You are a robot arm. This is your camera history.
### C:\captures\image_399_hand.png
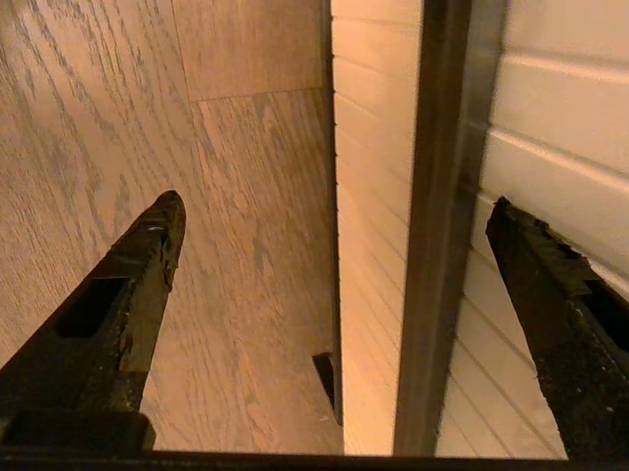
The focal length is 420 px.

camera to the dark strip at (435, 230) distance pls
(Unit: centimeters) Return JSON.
{"value_cm": 15.4}
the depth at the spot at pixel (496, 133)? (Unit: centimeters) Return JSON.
{"value_cm": 12.7}
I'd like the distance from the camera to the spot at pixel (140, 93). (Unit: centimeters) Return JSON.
{"value_cm": 34.2}
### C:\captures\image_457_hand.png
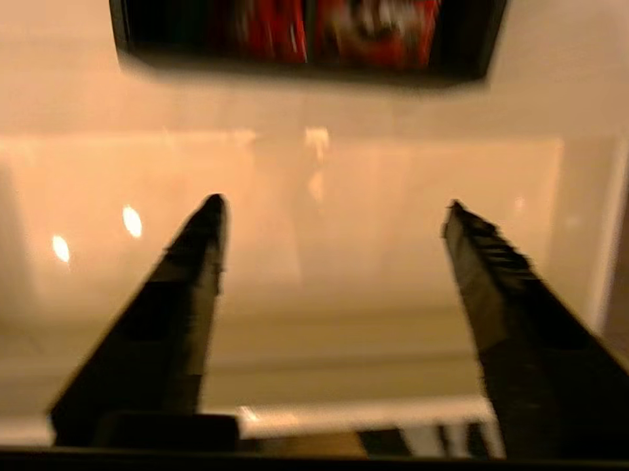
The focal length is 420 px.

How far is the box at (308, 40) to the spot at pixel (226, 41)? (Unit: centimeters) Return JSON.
{"value_cm": 4.3}
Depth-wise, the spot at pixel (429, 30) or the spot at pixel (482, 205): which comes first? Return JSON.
{"value": "spot at pixel (429, 30)"}
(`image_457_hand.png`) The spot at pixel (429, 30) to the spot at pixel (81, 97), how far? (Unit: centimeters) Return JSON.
{"value_cm": 18.9}
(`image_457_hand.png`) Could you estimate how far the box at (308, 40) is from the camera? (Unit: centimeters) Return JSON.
{"value_cm": 22.1}
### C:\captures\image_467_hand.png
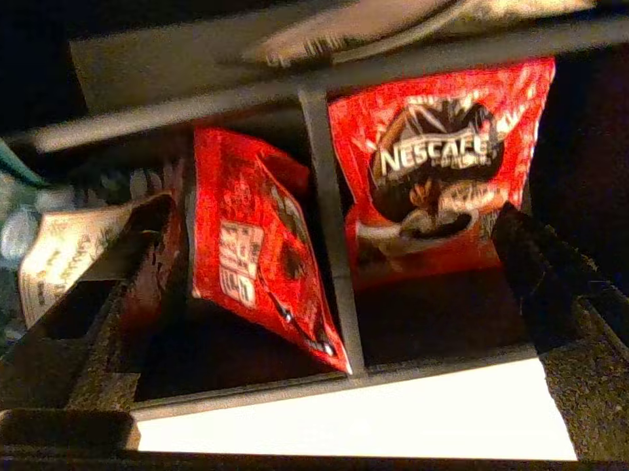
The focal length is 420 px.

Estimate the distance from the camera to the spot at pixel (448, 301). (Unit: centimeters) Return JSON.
{"value_cm": 16.3}
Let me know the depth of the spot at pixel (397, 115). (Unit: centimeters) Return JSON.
{"value_cm": 13.6}
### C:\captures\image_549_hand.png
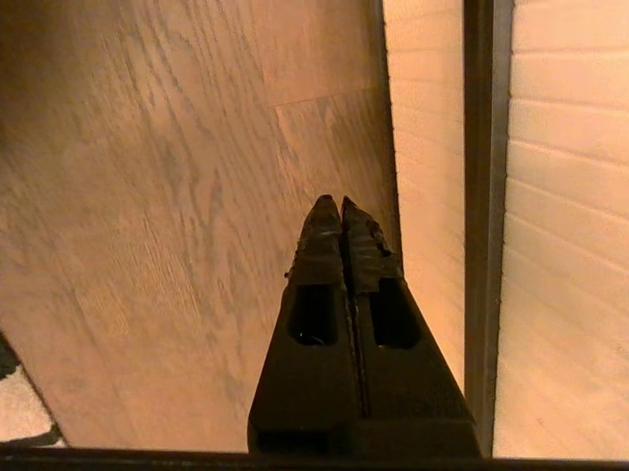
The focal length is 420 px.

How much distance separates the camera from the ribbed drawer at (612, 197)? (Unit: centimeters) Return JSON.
{"value_cm": 16.9}
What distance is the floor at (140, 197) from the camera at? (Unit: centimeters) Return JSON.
{"value_cm": 45.3}
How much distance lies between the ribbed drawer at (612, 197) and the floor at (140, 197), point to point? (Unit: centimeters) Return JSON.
{"value_cm": 41.9}
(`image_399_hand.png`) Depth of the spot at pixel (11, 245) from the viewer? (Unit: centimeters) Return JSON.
{"value_cm": 36.6}
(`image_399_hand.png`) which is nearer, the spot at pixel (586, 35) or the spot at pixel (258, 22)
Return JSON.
{"value": "spot at pixel (586, 35)"}
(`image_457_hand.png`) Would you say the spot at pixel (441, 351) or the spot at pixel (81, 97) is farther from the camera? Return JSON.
{"value": "spot at pixel (441, 351)"}
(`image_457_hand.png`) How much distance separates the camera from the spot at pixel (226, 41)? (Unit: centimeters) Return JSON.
{"value_cm": 21.9}
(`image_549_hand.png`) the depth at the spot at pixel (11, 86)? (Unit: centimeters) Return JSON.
{"value_cm": 38.5}
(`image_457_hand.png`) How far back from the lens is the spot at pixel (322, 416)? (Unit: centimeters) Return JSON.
{"value_cm": 31.5}
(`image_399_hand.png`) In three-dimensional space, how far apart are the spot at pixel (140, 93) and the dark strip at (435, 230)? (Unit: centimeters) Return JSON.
{"value_cm": 29.0}
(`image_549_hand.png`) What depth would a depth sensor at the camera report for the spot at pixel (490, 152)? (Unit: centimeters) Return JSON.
{"value_cm": 22.3}
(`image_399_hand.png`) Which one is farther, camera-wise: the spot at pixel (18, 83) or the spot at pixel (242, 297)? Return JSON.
{"value": "spot at pixel (242, 297)"}
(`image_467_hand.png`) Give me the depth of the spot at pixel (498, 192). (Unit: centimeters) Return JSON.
{"value_cm": 15.5}
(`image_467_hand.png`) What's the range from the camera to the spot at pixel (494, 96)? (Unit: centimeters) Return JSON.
{"value_cm": 13.7}
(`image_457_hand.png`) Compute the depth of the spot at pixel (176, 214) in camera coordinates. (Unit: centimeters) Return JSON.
{"value_cm": 33.9}
